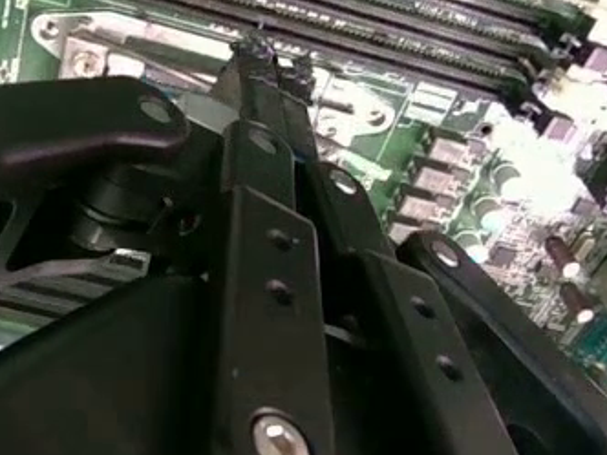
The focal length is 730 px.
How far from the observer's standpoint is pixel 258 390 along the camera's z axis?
2.72 inches

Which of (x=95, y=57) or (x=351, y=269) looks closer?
(x=351, y=269)

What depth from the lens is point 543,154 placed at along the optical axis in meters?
0.221

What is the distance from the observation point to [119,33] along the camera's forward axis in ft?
0.602

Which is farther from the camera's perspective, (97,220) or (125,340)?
(97,220)

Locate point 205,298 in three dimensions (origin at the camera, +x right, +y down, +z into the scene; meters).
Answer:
(-0.011, 0.008, 0.085)

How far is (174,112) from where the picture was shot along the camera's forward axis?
113 mm

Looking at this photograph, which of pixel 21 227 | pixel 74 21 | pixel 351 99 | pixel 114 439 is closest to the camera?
pixel 114 439

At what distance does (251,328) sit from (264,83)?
7.7 centimetres

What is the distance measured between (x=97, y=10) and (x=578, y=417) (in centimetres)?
14.4

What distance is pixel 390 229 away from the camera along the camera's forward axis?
0.227m

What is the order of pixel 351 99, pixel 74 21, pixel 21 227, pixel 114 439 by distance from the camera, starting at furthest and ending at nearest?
pixel 351 99 > pixel 74 21 > pixel 21 227 > pixel 114 439

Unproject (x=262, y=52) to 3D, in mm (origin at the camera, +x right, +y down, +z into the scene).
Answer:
(-9, -38, 154)

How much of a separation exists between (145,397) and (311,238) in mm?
34

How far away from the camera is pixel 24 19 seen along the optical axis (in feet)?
0.592

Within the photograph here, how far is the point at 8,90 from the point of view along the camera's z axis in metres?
0.093

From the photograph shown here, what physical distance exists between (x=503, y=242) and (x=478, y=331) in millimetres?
134

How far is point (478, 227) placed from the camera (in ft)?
0.772

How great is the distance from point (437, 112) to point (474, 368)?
0.424 feet

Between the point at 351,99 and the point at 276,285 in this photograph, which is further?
the point at 351,99

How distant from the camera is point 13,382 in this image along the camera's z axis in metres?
0.064

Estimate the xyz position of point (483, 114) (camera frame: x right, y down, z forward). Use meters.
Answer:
(0.050, -0.032, 0.211)
